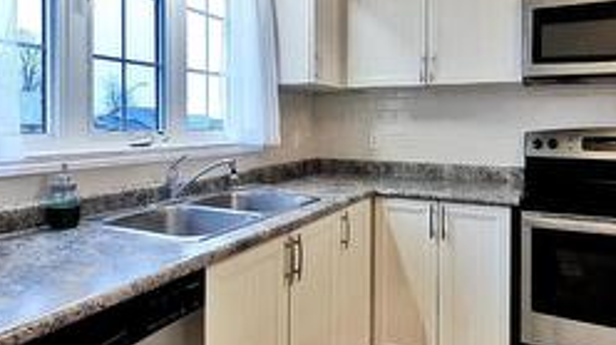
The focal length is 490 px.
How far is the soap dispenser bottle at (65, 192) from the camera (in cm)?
145.7
